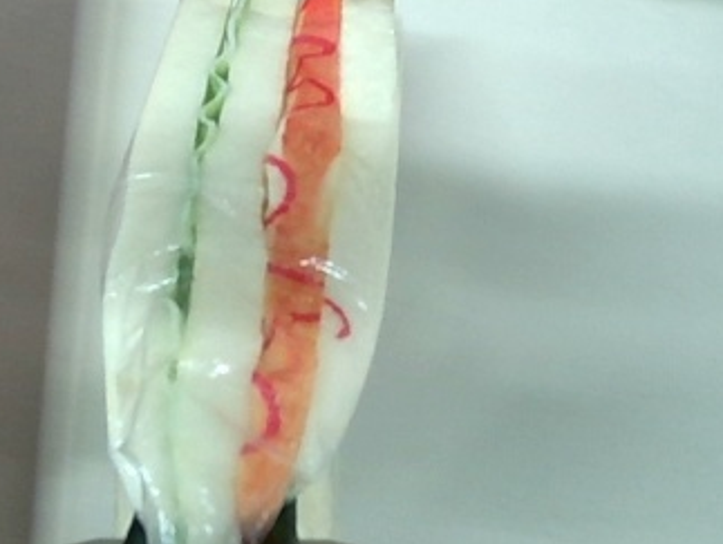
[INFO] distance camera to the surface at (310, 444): 132 millimetres
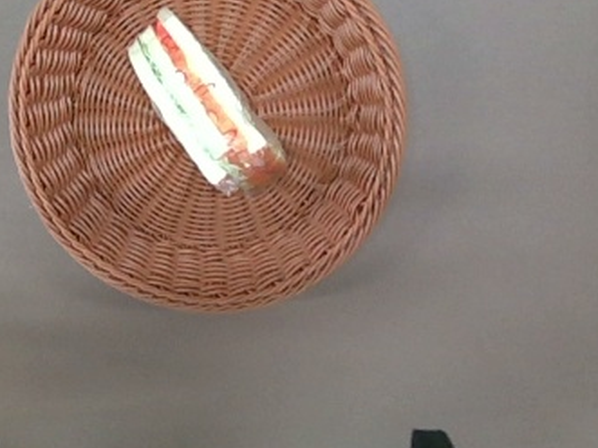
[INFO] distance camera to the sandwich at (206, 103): 461 millimetres
